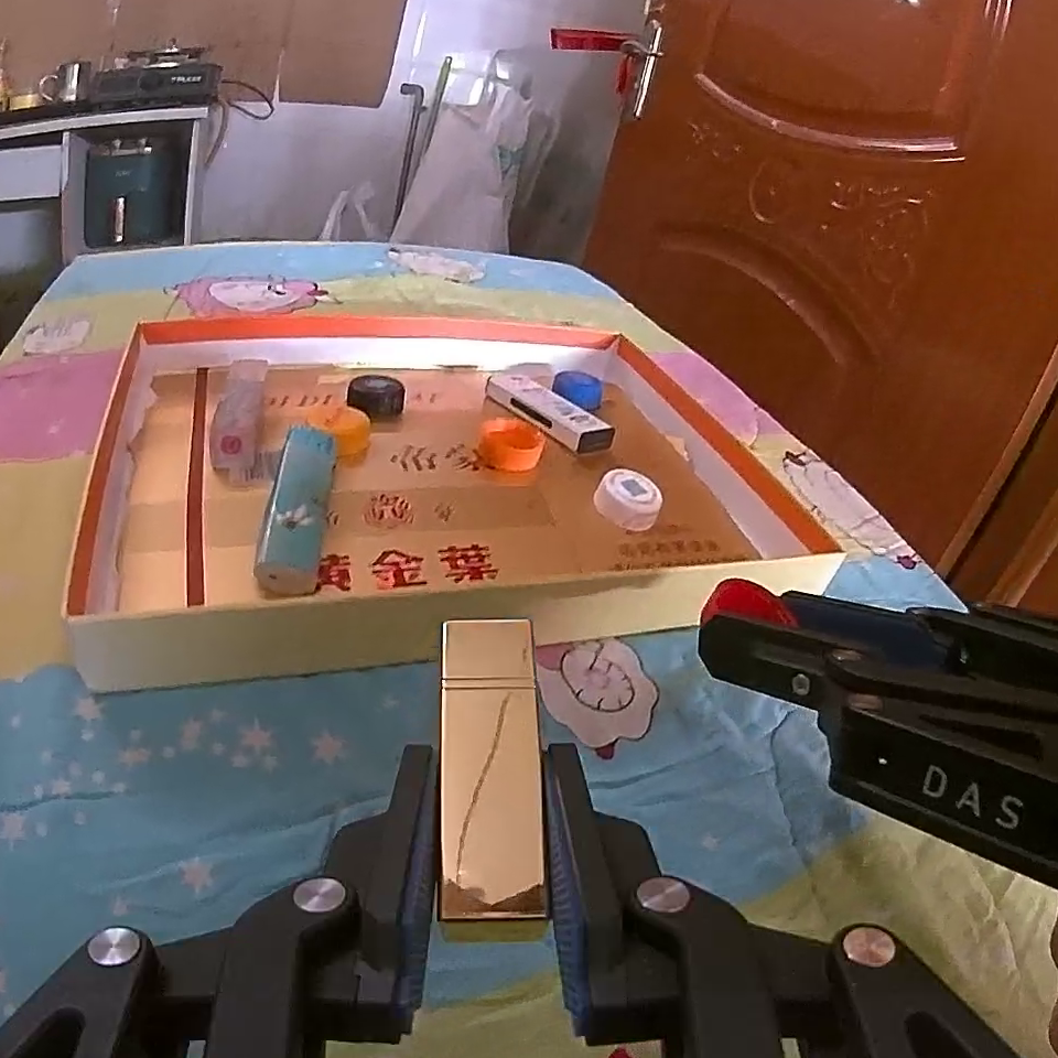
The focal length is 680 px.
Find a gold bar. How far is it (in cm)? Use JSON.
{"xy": [487, 768], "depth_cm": 11.2}
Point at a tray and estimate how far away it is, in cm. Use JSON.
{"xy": [325, 652], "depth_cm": 20.3}
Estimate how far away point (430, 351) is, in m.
0.382
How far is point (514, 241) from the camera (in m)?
1.605
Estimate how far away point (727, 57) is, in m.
0.688
